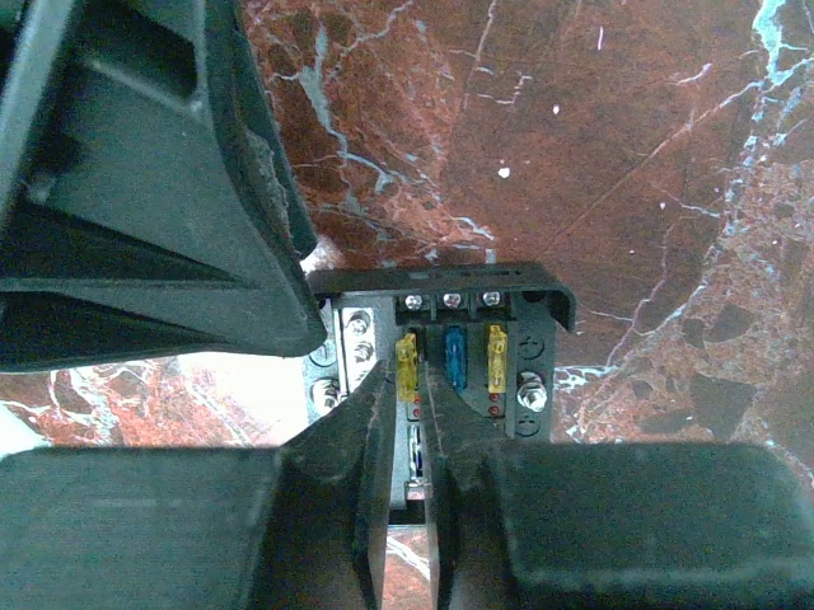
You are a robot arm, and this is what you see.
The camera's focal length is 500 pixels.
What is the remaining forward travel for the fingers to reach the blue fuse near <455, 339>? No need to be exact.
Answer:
0.01 meters
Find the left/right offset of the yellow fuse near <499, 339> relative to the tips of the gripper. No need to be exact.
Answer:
Right by 0.03 meters
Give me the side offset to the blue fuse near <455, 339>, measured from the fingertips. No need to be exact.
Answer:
Right by 0.02 meters
